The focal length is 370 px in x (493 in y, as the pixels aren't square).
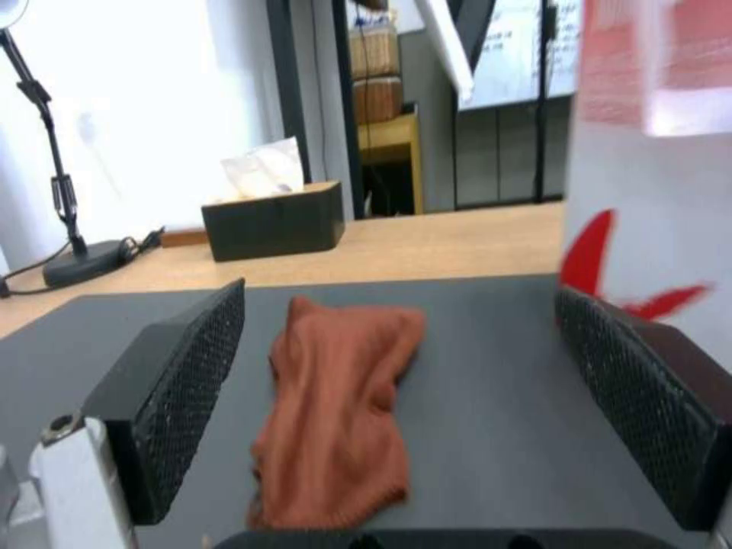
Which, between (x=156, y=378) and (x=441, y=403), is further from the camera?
(x=441, y=403)

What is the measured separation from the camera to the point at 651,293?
222mm

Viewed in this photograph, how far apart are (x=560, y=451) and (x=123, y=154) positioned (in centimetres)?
93.0

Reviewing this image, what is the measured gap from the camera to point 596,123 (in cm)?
26.0

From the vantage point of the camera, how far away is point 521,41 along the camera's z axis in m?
2.041

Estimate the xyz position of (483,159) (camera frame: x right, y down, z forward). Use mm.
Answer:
(772, -571, 2446)

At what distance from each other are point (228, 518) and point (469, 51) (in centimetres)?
80.3

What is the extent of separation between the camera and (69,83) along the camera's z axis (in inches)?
31.61

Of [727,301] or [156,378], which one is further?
[727,301]

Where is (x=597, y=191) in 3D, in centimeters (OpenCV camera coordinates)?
(16.6, -4.5, 26.4)

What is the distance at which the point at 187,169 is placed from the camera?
79.5 cm

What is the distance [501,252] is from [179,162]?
2.193 ft

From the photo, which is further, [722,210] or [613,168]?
[613,168]

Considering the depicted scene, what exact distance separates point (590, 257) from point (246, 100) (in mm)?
717

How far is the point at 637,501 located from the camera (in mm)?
205

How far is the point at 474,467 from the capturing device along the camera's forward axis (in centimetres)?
23.8

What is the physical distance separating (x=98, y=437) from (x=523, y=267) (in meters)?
0.472

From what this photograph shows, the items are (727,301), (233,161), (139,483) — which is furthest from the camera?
(233,161)

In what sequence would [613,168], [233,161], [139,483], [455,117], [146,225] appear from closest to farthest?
[139,483]
[613,168]
[233,161]
[146,225]
[455,117]

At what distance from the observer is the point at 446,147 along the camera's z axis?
8.313 ft

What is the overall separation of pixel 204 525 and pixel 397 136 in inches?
83.44

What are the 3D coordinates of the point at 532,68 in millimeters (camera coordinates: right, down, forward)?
(940, -876, 2084)

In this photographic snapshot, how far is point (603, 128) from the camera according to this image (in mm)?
254
